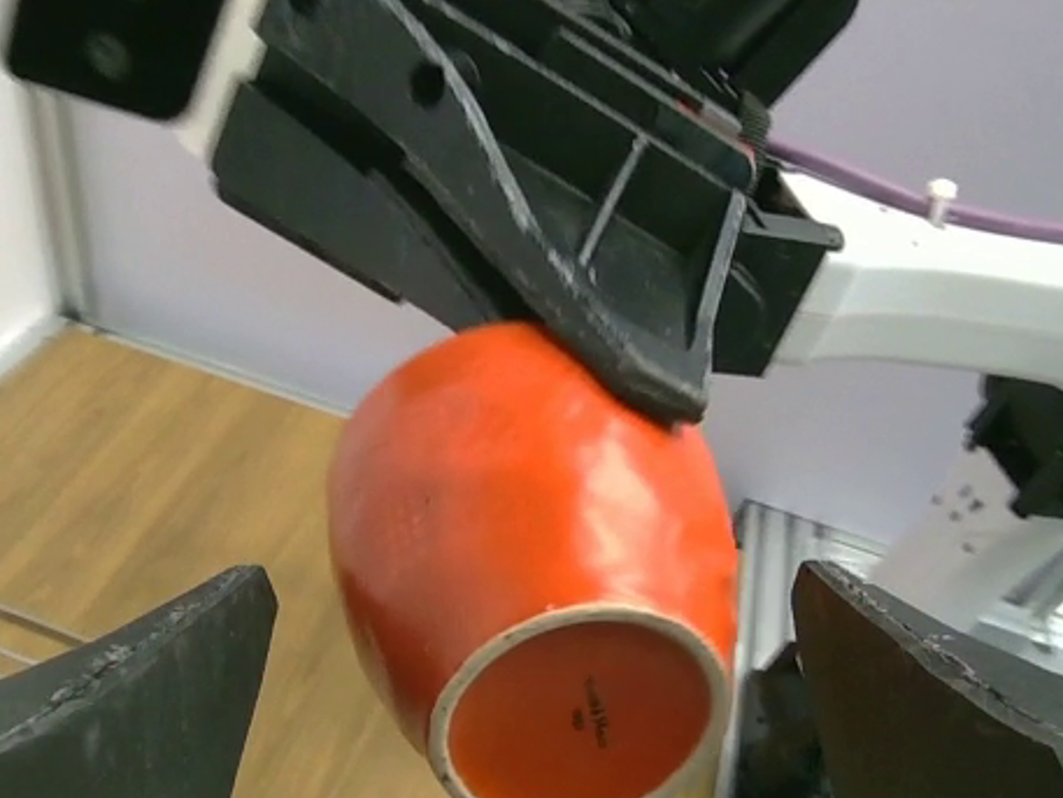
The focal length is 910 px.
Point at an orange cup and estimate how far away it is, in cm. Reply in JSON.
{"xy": [536, 557], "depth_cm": 11.1}
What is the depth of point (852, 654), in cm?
12.3
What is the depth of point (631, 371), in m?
0.130
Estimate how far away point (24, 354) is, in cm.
86.4
